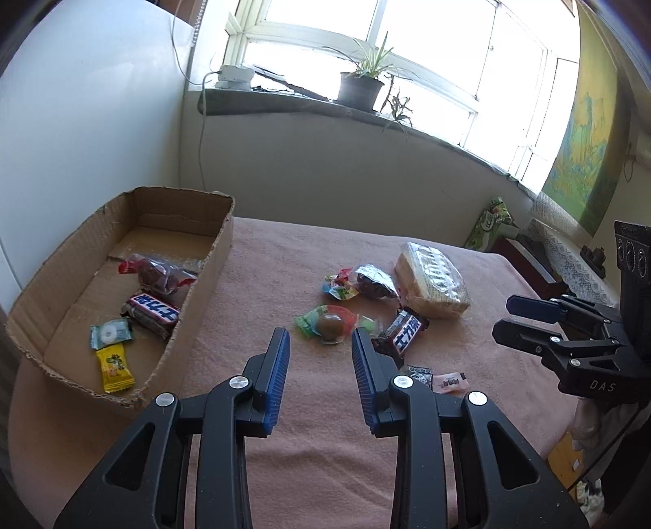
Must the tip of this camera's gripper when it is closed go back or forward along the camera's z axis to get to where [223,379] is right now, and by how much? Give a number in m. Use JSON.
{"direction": "forward", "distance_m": 0.043}

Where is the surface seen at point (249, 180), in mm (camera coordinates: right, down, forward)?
(-212, -265, 686)

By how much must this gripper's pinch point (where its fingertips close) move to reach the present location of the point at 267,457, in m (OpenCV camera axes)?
(-0.036, 0.093, 0.003)

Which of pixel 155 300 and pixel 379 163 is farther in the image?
pixel 379 163

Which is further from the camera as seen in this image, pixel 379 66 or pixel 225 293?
pixel 379 66

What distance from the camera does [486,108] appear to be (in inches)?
49.98

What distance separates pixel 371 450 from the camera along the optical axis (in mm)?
152

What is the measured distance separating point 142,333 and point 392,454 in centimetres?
23.3

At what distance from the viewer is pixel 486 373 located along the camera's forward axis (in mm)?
227

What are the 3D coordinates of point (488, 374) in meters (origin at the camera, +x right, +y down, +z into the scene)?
(0.195, 0.122, 0.226)

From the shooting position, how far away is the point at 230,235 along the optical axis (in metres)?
0.286

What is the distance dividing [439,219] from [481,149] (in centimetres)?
120.9

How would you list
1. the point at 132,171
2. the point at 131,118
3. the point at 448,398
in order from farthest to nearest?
the point at 132,171 > the point at 131,118 > the point at 448,398

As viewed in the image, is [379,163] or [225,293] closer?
[225,293]

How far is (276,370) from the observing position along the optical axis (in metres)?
0.087

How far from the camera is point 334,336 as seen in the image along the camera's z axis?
230 millimetres

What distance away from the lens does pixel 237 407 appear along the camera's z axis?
6.9cm

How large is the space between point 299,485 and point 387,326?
0.184m

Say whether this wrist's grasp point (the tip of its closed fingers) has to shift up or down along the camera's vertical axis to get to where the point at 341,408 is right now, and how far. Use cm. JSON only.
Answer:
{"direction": "down", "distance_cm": 7.5}

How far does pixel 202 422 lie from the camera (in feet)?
0.205

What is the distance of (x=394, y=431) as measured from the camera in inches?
2.57

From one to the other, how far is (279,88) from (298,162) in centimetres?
58.0

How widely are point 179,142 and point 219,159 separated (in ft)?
0.458

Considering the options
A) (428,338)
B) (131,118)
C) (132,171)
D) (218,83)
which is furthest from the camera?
(218,83)

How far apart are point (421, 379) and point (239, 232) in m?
0.290

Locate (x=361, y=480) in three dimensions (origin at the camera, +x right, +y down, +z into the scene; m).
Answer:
(0.029, 0.151, 0.131)

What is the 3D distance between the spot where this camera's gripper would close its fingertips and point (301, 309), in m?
0.125
